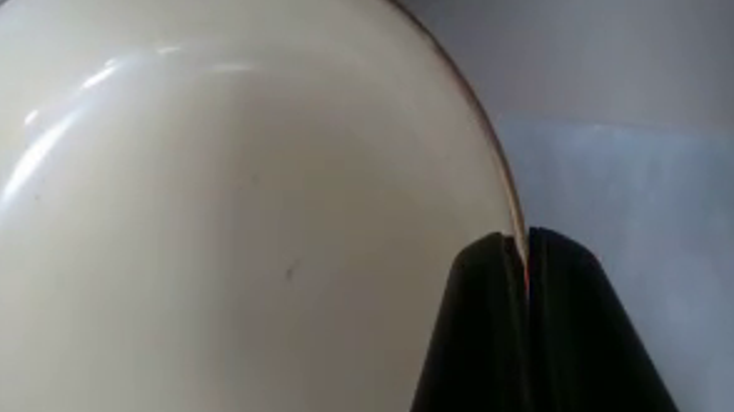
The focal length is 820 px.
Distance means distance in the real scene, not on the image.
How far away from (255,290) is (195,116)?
0.04 m

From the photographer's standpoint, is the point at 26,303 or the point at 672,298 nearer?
the point at 26,303

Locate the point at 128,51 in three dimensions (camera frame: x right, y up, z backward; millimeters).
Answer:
(-52, 34, -193)

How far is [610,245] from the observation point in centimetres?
70.7

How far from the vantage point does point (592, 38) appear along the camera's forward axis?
2.001 ft

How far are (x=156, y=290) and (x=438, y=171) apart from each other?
0.240 ft

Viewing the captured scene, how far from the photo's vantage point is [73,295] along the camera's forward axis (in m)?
0.20

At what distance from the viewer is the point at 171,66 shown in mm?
193

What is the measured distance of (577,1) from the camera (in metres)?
0.61

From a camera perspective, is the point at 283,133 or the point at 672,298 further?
the point at 672,298

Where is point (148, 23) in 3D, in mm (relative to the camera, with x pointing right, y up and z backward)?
(-47, 39, -189)

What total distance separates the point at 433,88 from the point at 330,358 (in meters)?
0.06

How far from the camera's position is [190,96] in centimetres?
19.3

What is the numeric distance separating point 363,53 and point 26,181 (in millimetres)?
87

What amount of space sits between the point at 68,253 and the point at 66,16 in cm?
5.3

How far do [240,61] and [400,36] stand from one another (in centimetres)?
4.4

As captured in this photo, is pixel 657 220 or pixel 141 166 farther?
pixel 657 220

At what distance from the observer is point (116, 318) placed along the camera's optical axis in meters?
0.20

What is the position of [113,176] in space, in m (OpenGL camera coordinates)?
(-0.058, 0.006, -0.198)

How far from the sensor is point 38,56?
19.3 cm

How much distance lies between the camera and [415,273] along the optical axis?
0.17m
